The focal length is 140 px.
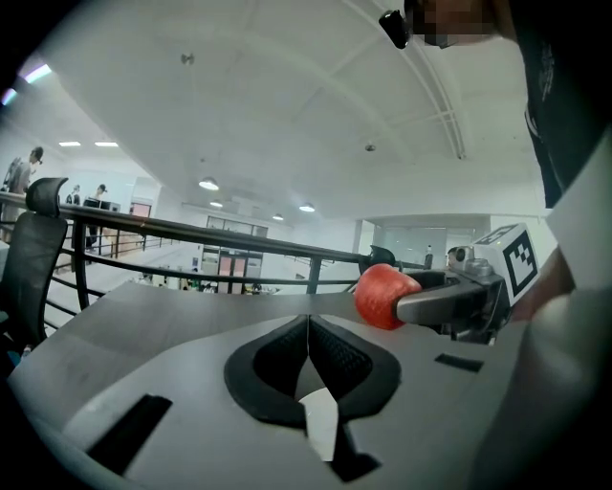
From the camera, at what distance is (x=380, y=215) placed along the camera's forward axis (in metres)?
3.76

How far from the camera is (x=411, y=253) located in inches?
173.00

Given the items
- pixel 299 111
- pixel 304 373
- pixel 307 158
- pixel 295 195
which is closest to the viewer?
pixel 304 373

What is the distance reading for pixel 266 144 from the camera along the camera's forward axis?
324.2 centimetres

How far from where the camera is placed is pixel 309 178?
4.74m

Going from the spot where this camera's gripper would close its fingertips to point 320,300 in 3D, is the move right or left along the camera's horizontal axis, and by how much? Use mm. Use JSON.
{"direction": "right", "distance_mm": 65}

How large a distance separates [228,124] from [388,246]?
6233mm

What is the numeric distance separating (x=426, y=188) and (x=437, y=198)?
36.0 centimetres

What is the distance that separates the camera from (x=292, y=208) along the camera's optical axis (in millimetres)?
6223

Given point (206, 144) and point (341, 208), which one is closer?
point (206, 144)

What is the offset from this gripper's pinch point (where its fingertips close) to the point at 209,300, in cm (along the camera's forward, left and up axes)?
(36.9, 38.6, -16.3)

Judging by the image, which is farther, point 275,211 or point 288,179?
point 275,211

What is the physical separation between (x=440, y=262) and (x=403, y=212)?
7.506 ft

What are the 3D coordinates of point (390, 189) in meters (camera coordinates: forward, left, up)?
(3.460, -2.260, 1.502)

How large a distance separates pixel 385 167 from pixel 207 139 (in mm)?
4902

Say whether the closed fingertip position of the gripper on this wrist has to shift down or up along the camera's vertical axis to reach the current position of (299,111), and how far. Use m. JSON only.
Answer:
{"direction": "up", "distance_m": 2.665}

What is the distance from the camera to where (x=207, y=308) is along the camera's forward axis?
41.7 cm

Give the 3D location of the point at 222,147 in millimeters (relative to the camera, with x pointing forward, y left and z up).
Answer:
(3251, 2369, 2699)

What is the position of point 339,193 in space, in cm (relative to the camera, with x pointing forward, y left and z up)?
(506.3, -120.1, 185.6)

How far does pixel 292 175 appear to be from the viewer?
469.5 centimetres

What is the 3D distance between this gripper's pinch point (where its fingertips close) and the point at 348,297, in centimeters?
84.2

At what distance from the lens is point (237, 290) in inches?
298.95

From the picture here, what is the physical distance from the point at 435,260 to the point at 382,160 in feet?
11.63

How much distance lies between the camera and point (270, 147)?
11.129 ft

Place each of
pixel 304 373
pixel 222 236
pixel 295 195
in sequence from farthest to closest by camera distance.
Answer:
pixel 295 195 → pixel 222 236 → pixel 304 373

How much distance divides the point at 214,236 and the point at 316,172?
447.8 cm

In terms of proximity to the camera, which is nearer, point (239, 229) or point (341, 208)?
point (341, 208)
